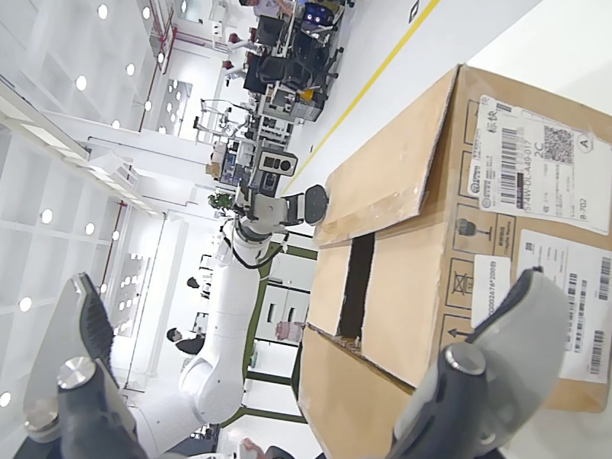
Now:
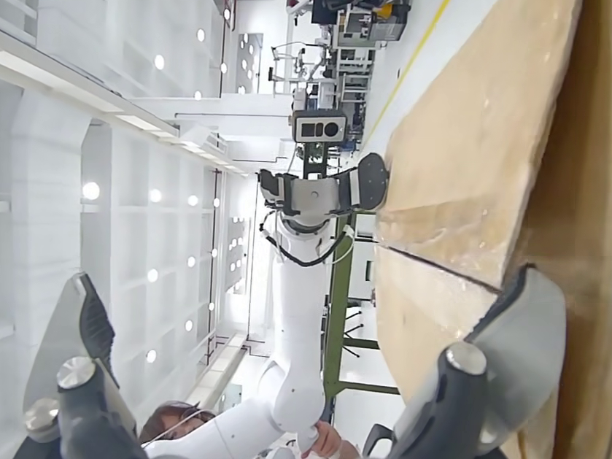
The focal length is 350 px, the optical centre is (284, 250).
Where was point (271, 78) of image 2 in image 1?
[196, 126]
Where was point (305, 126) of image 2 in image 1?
[267, 158]
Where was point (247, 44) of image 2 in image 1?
[175, 90]
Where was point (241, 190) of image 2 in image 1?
[145, 227]
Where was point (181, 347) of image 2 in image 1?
hidden
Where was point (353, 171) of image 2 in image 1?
[300, 196]
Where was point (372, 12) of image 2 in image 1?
[296, 93]
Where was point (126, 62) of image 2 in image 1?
[45, 74]
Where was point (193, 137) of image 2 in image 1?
[104, 164]
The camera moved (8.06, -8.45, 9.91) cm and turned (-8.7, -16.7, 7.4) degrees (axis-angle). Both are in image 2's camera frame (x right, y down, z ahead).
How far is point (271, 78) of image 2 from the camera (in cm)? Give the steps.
In image 1: (196, 126)
Lens distortion: small
Without the rotation = (196, 126) rotated by (8.7, 16.7, -7.4) degrees = (278, 75)
Parallax in x = 278 − 271 = 7 px, too small to triangulate
Estimated depth ≈ 654.3 cm
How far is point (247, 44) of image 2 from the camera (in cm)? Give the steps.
In image 1: (175, 90)
Lens distortion: small
Without the rotation = (175, 90) rotated by (8.7, 16.7, -7.4) degrees = (253, 42)
Parallax in x = 253 − 247 = 6 px, too small to triangulate
Estimated depth ≈ 677.9 cm
